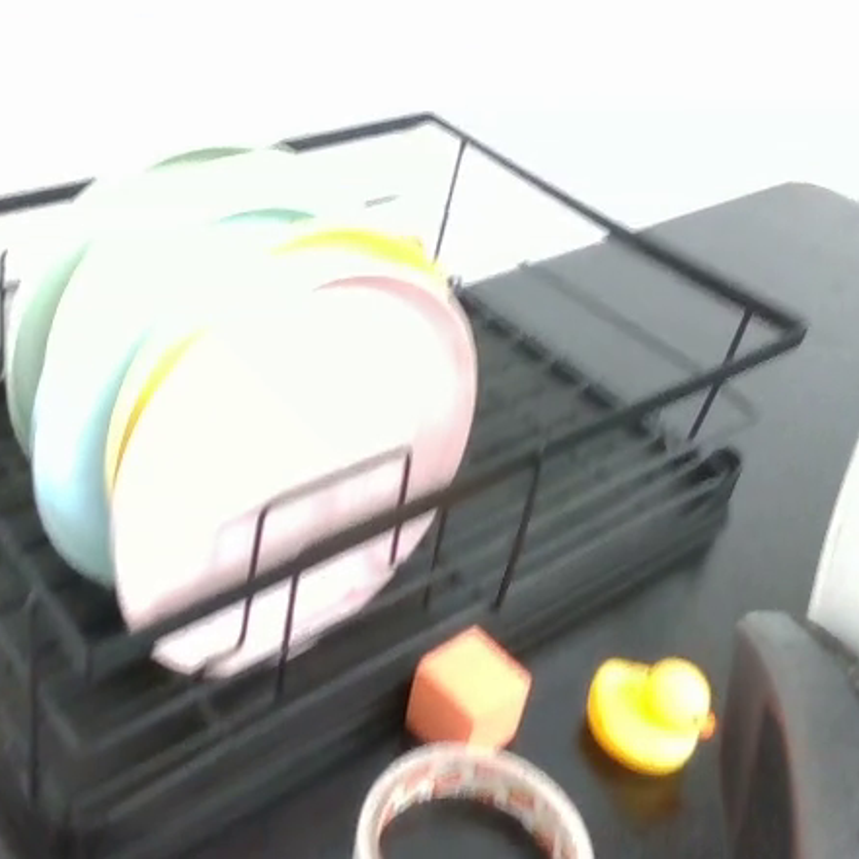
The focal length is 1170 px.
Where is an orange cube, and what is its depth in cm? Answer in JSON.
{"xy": [466, 688], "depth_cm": 52.1}
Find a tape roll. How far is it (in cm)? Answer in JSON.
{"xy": [470, 809], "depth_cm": 50.9}
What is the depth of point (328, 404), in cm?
51.6
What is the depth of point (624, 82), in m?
0.930
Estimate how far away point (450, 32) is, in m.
0.786
